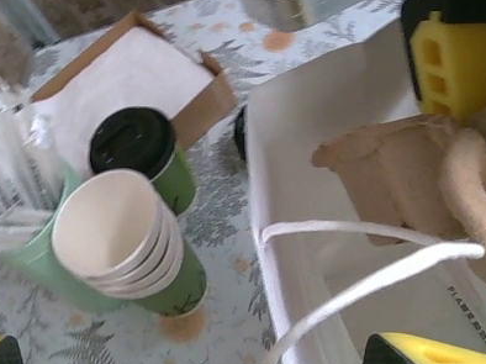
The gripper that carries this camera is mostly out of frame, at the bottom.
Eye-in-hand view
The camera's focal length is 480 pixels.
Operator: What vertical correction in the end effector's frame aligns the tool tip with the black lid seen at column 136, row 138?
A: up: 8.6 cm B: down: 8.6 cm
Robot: B
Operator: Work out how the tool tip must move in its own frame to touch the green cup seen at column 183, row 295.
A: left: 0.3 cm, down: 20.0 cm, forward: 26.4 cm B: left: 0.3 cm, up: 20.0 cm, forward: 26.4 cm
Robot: A
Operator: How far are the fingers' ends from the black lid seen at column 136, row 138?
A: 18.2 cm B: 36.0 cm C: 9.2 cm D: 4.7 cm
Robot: B
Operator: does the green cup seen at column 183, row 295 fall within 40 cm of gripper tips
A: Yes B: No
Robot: A
